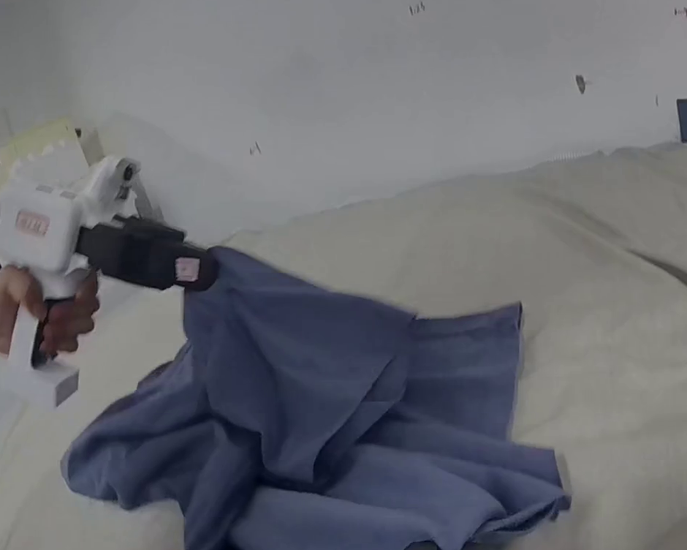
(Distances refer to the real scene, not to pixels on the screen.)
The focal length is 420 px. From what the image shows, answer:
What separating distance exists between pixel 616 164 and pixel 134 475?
2.698ft

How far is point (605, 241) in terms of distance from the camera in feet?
1.139

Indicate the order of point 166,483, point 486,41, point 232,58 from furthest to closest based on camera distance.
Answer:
point 232,58
point 486,41
point 166,483

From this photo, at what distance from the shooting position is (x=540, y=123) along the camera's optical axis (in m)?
0.893

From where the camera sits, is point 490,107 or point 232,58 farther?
point 232,58

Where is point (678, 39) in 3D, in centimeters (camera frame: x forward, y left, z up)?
(63.5, -67.5, 59.1)

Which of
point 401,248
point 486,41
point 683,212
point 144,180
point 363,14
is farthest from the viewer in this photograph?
point 144,180

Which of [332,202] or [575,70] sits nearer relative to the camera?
[575,70]

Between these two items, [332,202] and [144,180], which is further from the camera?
[144,180]

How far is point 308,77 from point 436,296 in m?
0.978

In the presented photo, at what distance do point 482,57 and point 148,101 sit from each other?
1.247 m

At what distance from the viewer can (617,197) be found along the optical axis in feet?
1.498

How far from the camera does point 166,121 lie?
4.879ft

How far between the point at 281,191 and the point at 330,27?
1.761 feet

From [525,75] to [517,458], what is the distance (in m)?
0.955

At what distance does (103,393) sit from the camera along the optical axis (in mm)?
587

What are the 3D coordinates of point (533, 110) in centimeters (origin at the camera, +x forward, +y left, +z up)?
(88.8, -42.4, 41.7)

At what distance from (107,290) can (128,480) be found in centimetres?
134.3

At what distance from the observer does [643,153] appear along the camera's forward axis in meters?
0.663

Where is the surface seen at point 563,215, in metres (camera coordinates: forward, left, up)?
(0.452, -0.259, 0.082)

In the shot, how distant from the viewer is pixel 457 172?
41.42 inches

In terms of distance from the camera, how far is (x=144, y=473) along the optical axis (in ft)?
0.938

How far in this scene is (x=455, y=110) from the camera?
98.6 cm
